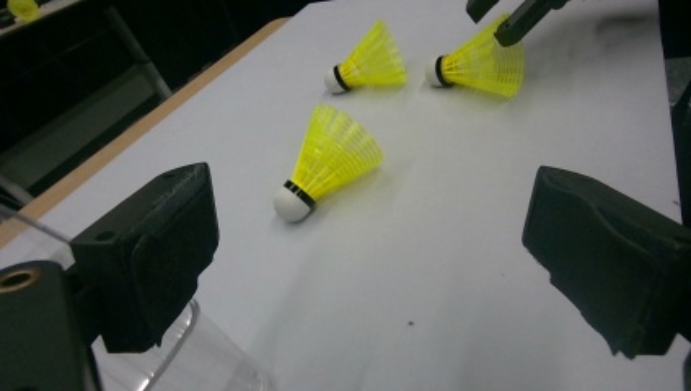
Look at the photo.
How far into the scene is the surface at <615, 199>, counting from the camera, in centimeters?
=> 7.4 cm.
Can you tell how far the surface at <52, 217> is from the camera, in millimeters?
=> 351 mm.
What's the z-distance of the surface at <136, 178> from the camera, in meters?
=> 0.366 m.
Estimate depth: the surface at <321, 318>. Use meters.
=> 0.200 m.
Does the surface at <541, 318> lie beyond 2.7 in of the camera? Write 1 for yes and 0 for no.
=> 1
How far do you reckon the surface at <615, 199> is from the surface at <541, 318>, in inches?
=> 4.7 in.
